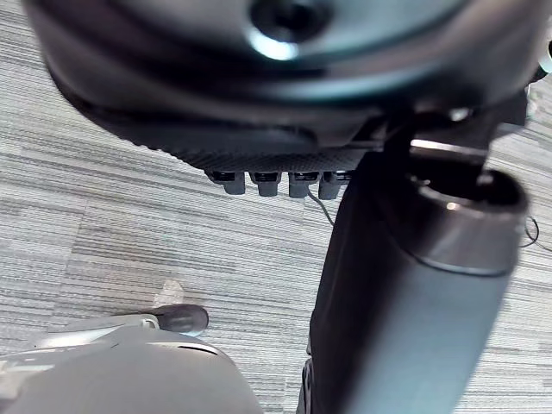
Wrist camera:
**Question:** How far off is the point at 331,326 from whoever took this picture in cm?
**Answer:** 6 centimeters.

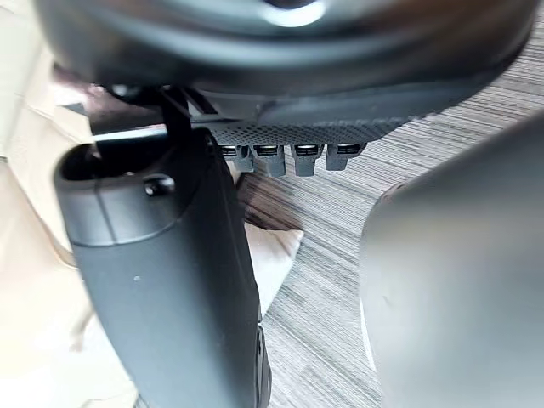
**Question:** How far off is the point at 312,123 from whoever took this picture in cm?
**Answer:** 6 centimeters.

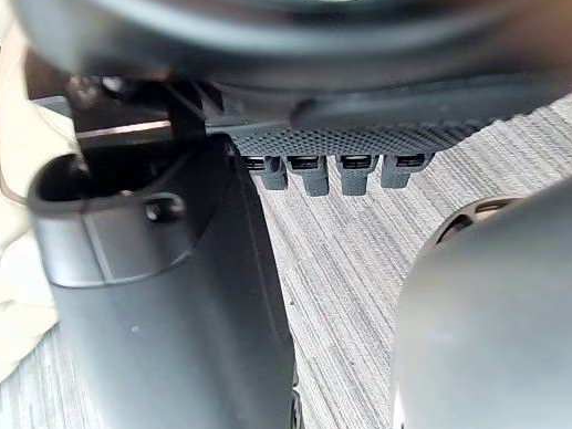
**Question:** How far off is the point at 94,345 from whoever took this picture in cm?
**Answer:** 5 centimeters.

